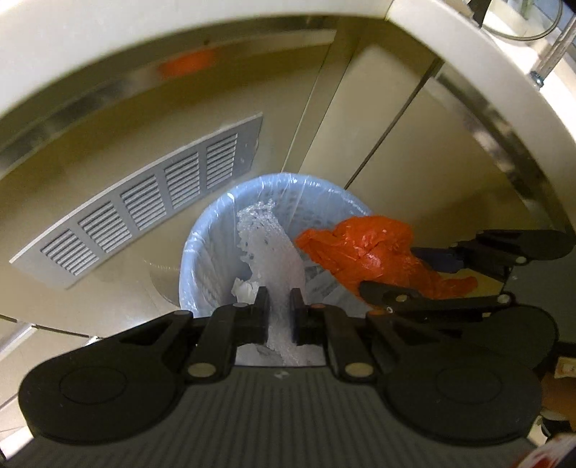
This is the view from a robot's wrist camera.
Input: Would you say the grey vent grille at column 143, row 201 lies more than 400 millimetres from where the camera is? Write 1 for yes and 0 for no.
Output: 0
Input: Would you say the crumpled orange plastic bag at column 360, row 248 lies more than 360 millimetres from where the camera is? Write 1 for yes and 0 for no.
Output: 0
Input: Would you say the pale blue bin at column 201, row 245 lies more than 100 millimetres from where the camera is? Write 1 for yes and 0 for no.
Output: 1
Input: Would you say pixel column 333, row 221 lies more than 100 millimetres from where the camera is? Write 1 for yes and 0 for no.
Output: 1
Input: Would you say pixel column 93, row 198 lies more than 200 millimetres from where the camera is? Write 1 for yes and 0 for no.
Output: 0
